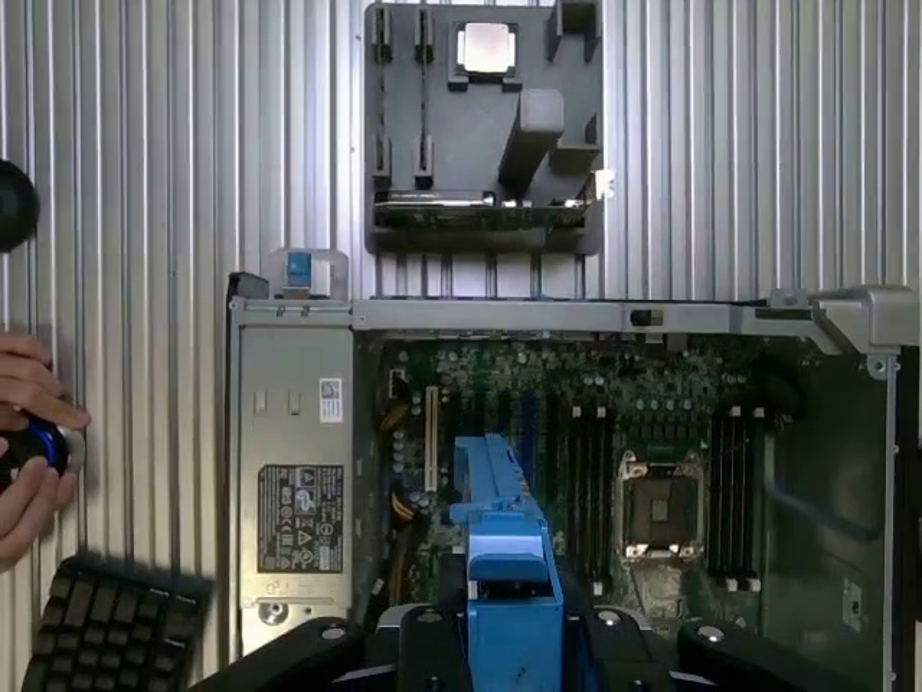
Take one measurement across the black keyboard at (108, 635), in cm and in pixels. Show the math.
Actual size ≈ 12.1 cm
Opposite edges: (42, 621), (190, 653)
Apparent size = √((190 − 42)² + (653 − 621)²) = 151 px
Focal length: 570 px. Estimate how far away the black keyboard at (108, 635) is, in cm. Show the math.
Depth = focal length × actual size / apparent size = 570 × 12.1 / 151 = 45.7 cm
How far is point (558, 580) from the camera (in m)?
0.113
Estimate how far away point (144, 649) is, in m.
0.459
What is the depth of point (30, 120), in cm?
48.9
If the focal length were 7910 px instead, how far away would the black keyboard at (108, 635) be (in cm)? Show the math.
Depth = focal length × actual size / apparent size = 7910 × 12.1 / 151 = 633.8 cm
